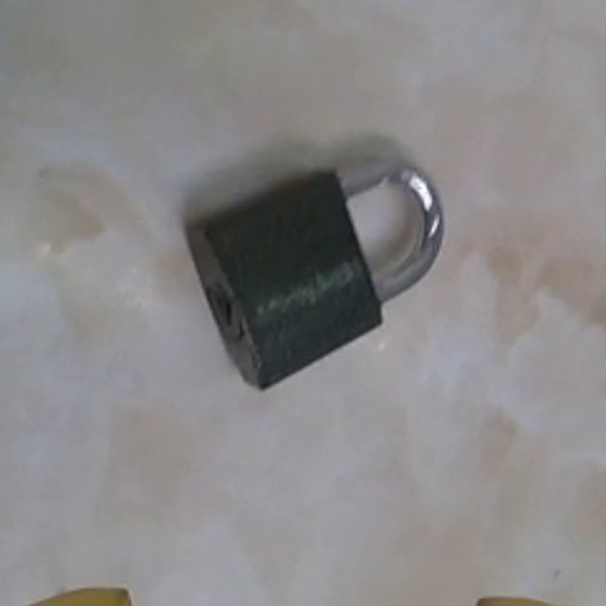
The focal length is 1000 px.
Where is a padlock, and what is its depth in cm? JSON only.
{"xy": [294, 286], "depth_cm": 17.7}
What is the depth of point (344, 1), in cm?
19.0
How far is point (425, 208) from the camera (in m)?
0.204
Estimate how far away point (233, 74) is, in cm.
18.0
